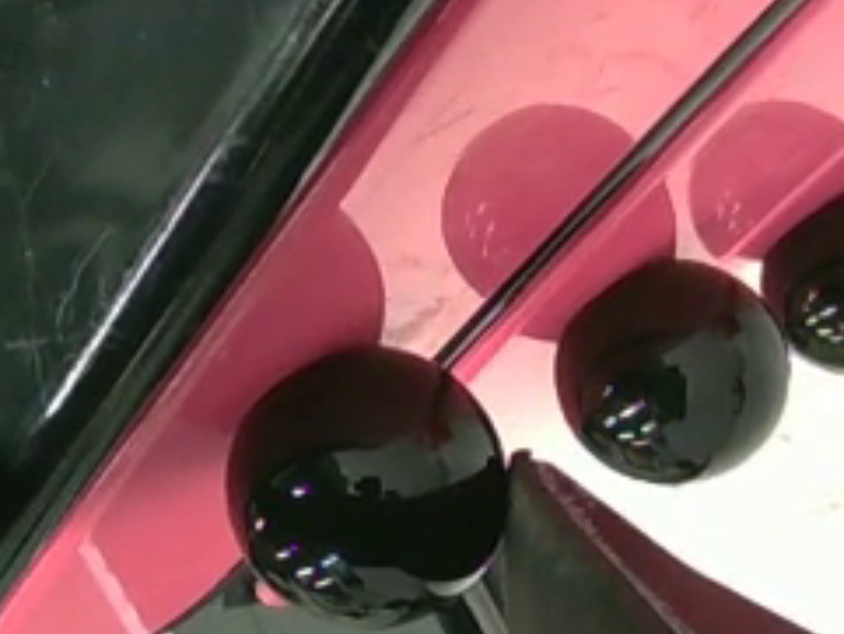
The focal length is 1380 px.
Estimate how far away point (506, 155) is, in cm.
12.4
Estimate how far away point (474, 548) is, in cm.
14.2
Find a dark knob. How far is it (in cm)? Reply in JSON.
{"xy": [369, 464], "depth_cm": 13.7}
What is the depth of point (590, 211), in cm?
15.2
